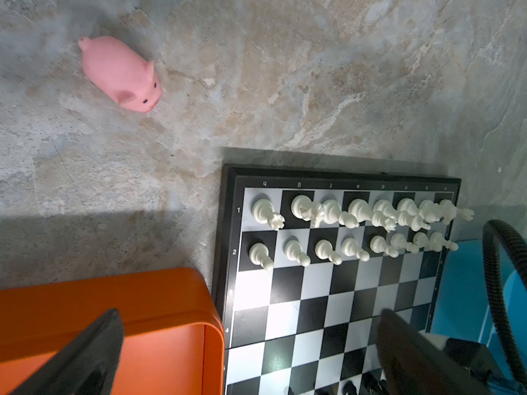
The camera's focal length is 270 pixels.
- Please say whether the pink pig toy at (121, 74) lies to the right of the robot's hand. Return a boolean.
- False
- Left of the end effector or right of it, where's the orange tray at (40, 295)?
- Left for the orange tray at (40, 295).
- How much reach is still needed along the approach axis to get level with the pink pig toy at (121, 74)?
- Estimated 9.9 cm.
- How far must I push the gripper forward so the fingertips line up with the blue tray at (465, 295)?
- Around 15.6 cm forward.
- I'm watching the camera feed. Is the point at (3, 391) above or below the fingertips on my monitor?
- The point at (3, 391) appears below the fingertips in the picture.
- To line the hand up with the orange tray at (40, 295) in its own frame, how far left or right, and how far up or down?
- You'd move 13.0 cm to the left and 5.3 cm down.
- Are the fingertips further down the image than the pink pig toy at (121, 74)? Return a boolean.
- True.
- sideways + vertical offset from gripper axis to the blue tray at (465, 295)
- In the tool frame, pointing the fingers straight at the blue tray at (465, 295) calls for a shift of 26.1 cm to the right and 17.9 cm down.
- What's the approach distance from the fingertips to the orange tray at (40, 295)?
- Around 5.7 cm forward.
